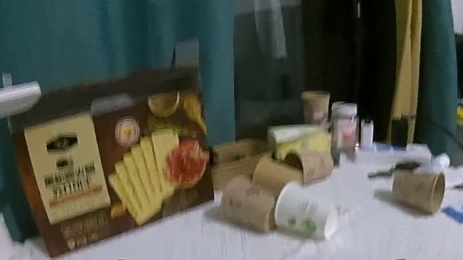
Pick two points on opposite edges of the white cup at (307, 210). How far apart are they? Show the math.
True size ≈ 6.1 cm
Opposite edges: (296, 233), (314, 198)
Size in the image = sqrt((314 - 296)^2 + (233 - 198)^2) = 39 px
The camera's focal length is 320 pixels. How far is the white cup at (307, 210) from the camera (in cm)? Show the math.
Depth = focal length * true size / size in the image = 320 * 6.1 / 39 = 50.1 cm
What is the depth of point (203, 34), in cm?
58.4
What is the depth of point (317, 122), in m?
0.790
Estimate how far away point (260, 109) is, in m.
1.526
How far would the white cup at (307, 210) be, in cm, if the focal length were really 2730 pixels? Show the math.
Depth = focal length * true size / size in the image = 2730 * 6.1 / 39 = 427.0 cm
